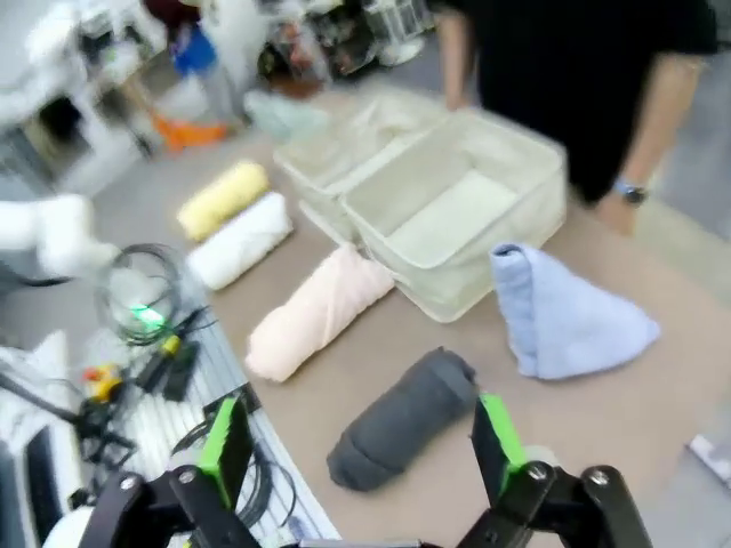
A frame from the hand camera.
Q1. Would the dark grey roll seen at (435, 393) need a longer hook than the yellow roll seen at (201, 216) to pull it in to the camera? Return JSON.
A1. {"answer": "no"}

Q2. Which vertical rule-of-thirds line is the black shirt seen at (564, 65) nearer to: left or right? Return JSON.
A2. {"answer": "right"}

Q3. If the yellow roll seen at (201, 216) were shoved sideways into the dark grey roll seen at (435, 393), which side of the yellow roll seen at (201, 216) would take the hit, left or right, as the camera sees it? Return JSON.
A3. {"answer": "right"}

Q4. Sliding a ruler held flat across the picture from its bottom edge upward, which of the pink roll seen at (348, 282) or the dark grey roll seen at (435, 393) does the ruler reach first? Return JSON.
A4. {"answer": "the dark grey roll"}

Q5. Splitting the image down the middle and listing items per half, on which half's list, left or right, does the black shirt seen at (564, 65) appear? Return JSON.
A5. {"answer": "right"}

Q6. Packing a shelf left to right in the order shown in the photo, does the dark grey roll seen at (435, 393) go in after or before the yellow roll seen at (201, 216)? Return JSON.
A6. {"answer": "after"}

